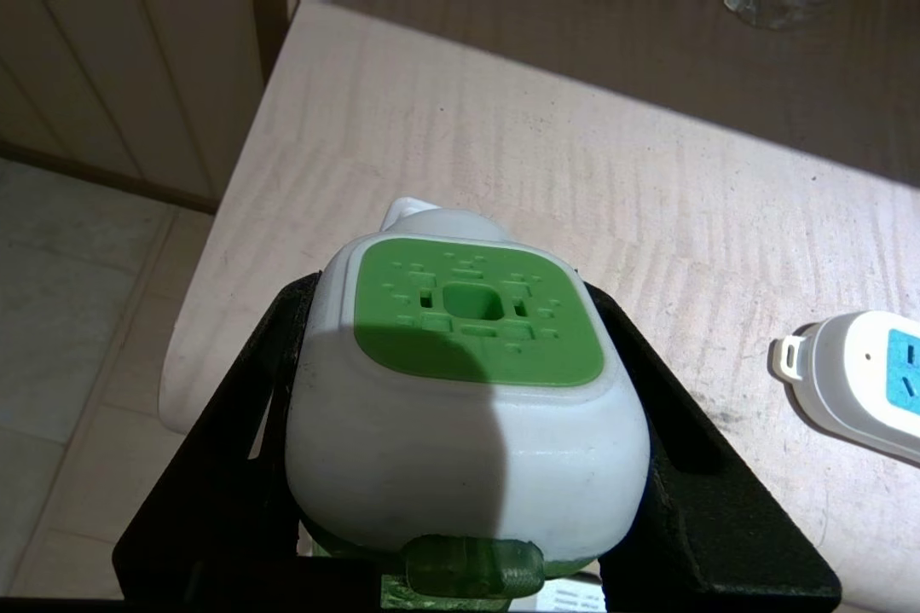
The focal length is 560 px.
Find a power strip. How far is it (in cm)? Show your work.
Pixel: (863, 384)
Endpoints: (844, 438), (891, 313)
Span in pixels = √((891 - 844)² + (438 - 313)²) = 134 px
True span ≈ 5.7 cm
Distance = focal length × true span / span in pixels = 560 × 5.7 / 134 = 23.8 cm
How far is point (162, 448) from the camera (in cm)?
94.2
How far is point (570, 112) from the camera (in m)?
0.278
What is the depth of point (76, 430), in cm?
93.6
